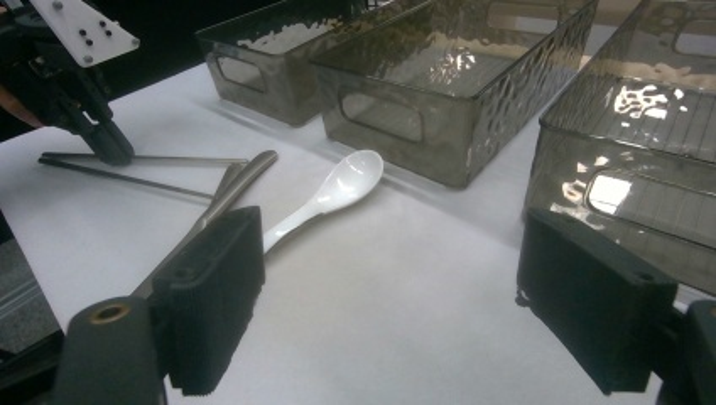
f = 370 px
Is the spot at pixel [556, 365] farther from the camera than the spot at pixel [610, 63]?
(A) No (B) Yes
A
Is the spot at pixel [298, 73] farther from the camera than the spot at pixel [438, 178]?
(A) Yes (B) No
A
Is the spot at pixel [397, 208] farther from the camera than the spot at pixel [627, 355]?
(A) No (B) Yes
B
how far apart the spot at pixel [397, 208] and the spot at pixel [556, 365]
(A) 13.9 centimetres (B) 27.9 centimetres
A
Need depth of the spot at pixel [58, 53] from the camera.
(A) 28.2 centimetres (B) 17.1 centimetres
A
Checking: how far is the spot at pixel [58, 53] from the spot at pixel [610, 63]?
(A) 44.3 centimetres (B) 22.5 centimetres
A
